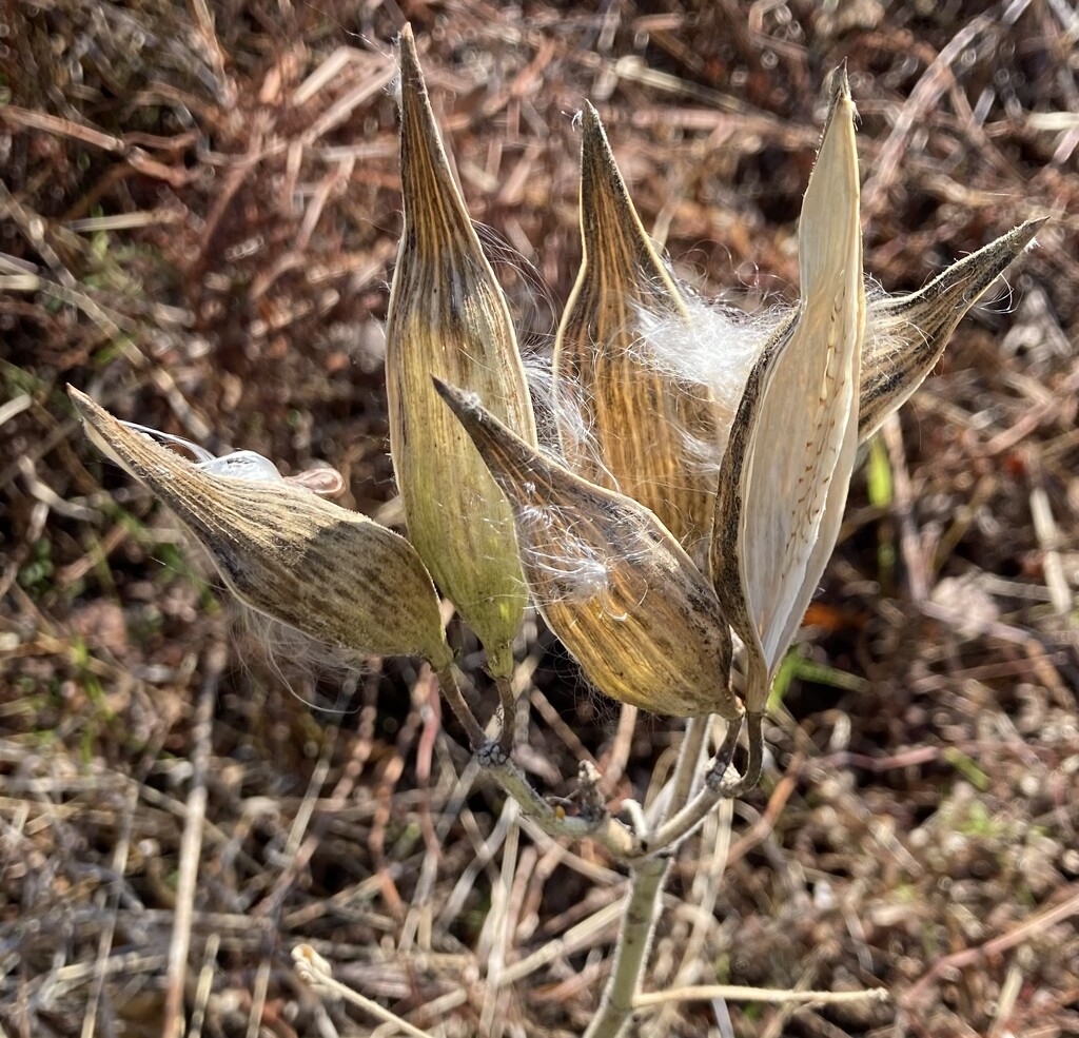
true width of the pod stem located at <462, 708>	0.002 meters.
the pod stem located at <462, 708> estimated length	0.013 meters.
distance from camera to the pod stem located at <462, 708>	0.238 meters.
